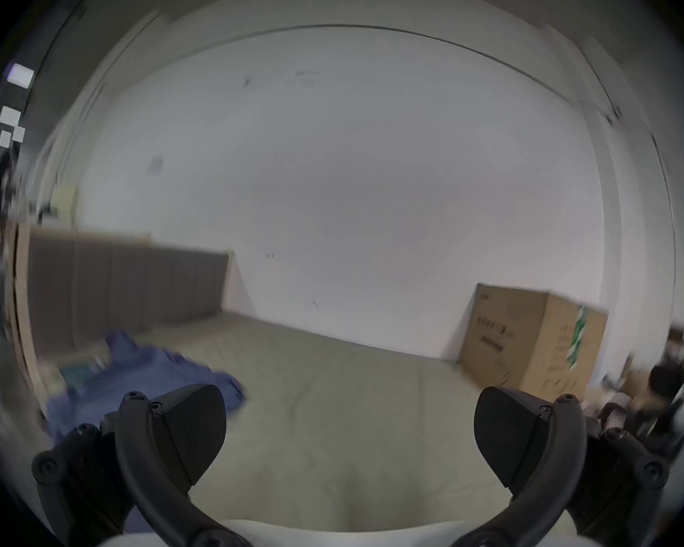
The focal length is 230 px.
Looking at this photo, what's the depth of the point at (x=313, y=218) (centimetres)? about 126.3 centimetres
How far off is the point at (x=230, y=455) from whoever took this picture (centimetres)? about 30.1 centimetres
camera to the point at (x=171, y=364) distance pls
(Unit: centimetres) about 50.4 centimetres
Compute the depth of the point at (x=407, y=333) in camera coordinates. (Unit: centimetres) about 122.3 centimetres
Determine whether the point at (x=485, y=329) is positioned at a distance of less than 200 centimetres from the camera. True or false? true
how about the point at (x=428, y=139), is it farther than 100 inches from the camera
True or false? false
